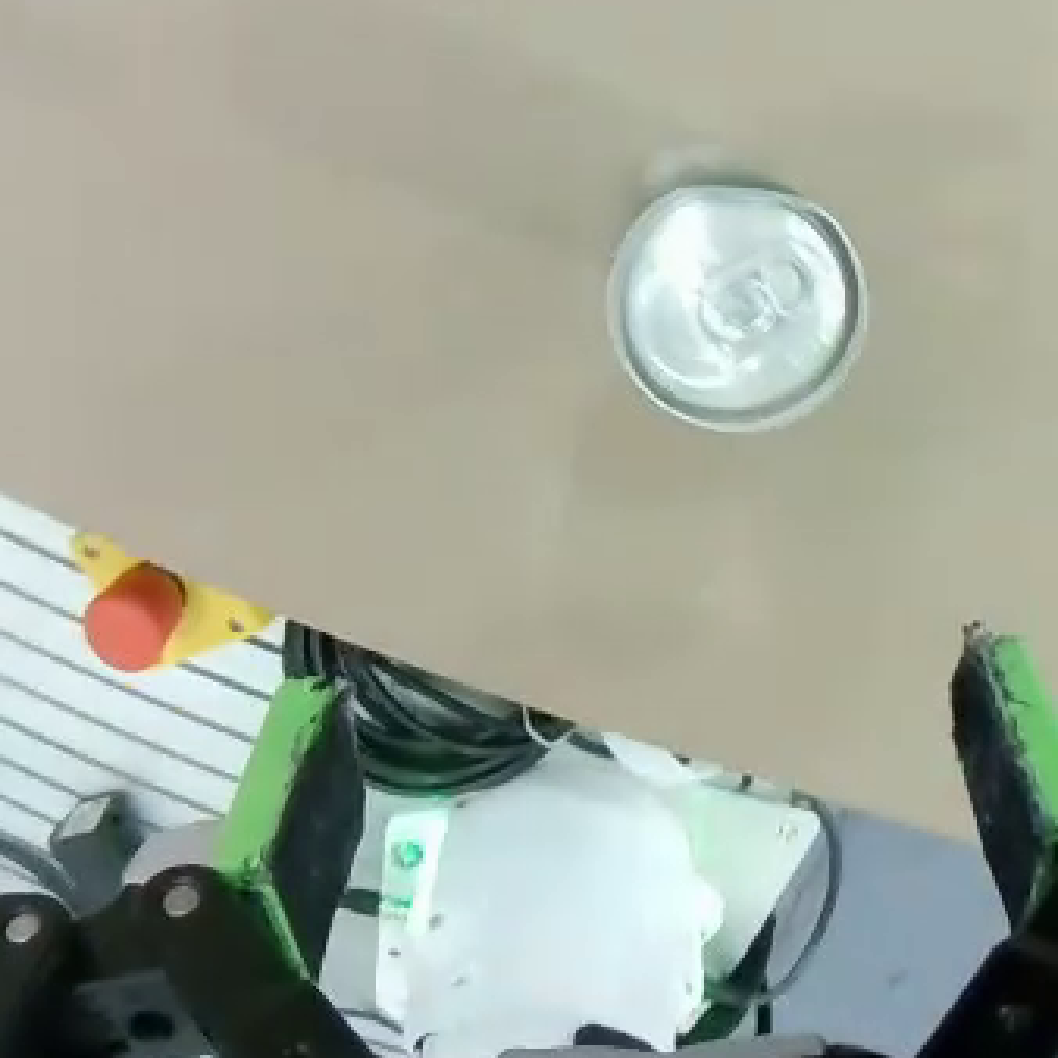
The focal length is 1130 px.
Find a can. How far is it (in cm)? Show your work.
Location: (734, 286)
Edges: (608, 306), (865, 306)
Span in the image = 865 - 608 = 257 px
Physical span: about 8.3 cm
Distance from the camera = focal length * physical span / span in the image = 1130 * 8.3 / 257 = 36.5 cm
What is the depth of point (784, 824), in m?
0.56
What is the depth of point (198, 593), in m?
0.46
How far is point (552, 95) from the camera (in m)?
0.34
